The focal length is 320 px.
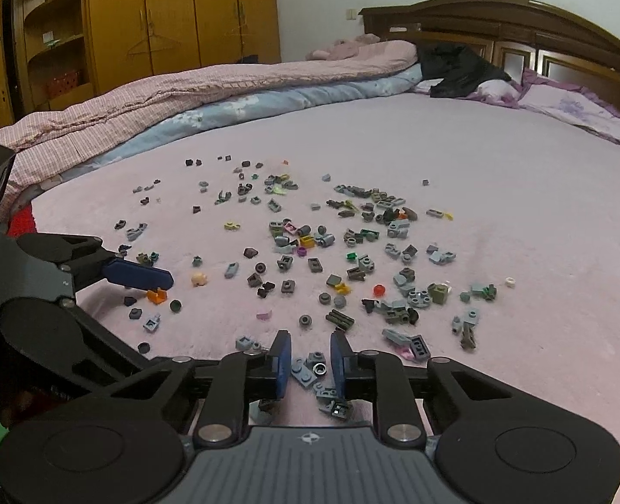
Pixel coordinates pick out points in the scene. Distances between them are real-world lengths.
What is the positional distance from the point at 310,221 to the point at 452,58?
5.025 ft

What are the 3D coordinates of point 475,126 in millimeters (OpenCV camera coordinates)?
(397, -305, 662)

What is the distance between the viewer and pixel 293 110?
3.010 ft

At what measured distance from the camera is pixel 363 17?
1.808 metres

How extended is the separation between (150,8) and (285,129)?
1955 mm

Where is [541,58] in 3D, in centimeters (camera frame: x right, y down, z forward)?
(122.7, -104.5, 114.4)

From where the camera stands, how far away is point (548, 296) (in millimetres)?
188

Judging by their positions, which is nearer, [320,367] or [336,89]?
[320,367]

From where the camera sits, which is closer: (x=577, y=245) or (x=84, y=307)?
(x=84, y=307)

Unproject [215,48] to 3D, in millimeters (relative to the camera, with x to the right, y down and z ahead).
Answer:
(-721, -1557, 2029)

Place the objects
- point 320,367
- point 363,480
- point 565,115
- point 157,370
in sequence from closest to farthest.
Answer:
point 363,480, point 157,370, point 320,367, point 565,115

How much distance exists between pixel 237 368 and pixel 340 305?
0.119m

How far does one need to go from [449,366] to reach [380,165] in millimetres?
359

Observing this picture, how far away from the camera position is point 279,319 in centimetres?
19.3

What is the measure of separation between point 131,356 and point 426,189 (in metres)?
0.323

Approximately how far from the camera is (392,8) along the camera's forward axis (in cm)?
163.3

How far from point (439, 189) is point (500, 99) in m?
1.175

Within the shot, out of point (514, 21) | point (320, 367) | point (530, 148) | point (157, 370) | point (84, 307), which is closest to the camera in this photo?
point (157, 370)

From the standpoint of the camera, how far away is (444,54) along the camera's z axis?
1334mm

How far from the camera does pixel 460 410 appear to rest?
0.058 meters

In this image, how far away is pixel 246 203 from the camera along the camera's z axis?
331mm

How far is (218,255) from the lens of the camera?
254mm

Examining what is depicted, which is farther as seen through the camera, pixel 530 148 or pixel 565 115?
pixel 565 115
